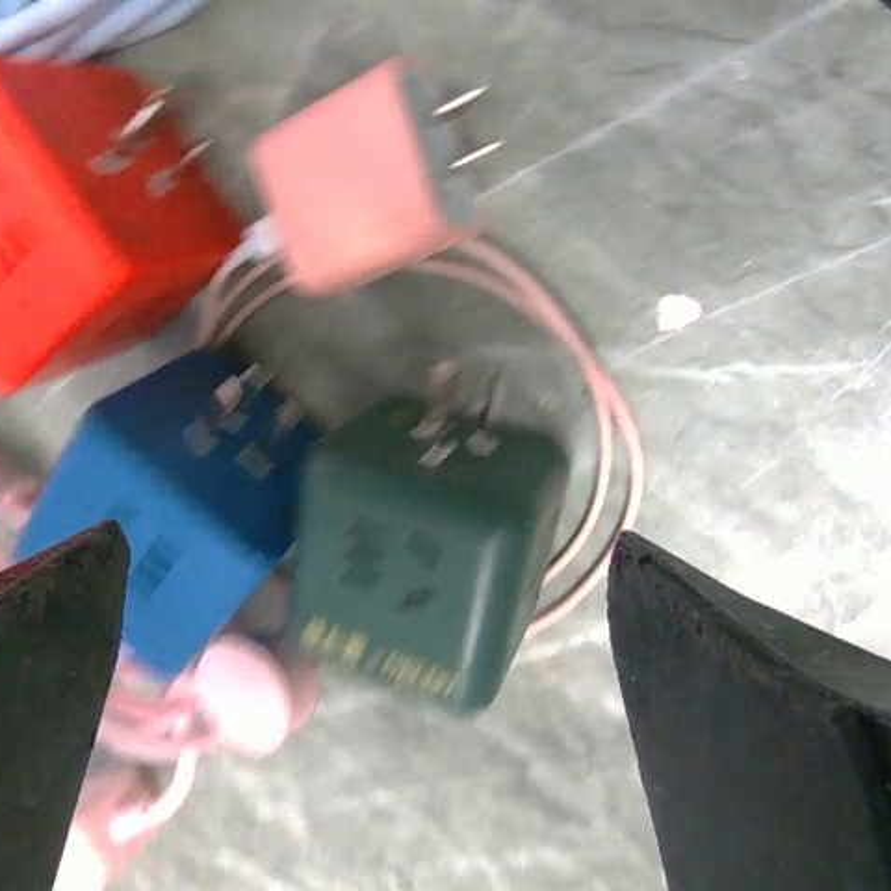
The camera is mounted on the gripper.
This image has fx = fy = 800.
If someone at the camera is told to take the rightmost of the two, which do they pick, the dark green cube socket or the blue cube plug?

the dark green cube socket

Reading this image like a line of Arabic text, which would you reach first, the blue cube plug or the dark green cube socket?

the dark green cube socket

